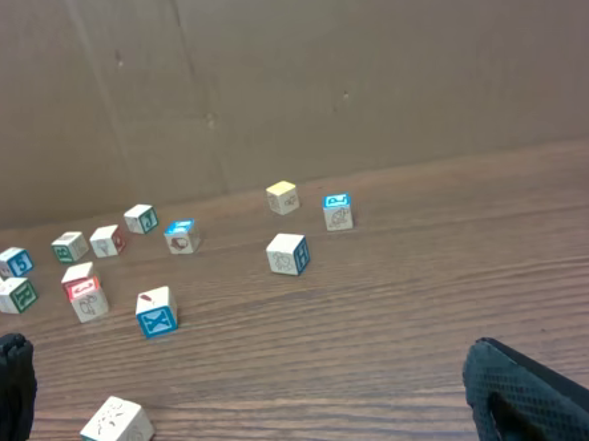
> If the skewed numbered cube at (287, 253) were nudged slightly rightward in the image, would it get farther sideways from the blue-mark cube at (154, 302)?
Yes
> Going sideways from the right border of the picture to the skewed numbered cube at (287, 253), would the path cross the blue-mark cube at (154, 302)'s horizontal position?
No
